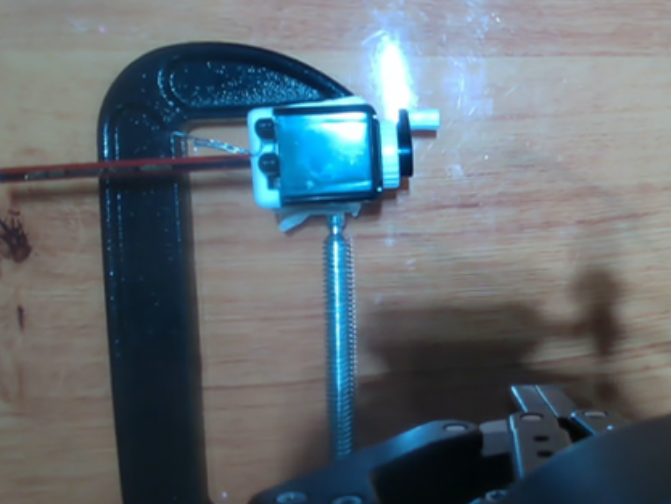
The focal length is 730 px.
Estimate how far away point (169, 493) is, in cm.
41.1
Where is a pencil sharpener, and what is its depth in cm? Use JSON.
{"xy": [332, 153], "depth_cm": 33.1}
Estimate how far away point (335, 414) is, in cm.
41.5
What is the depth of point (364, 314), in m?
0.415
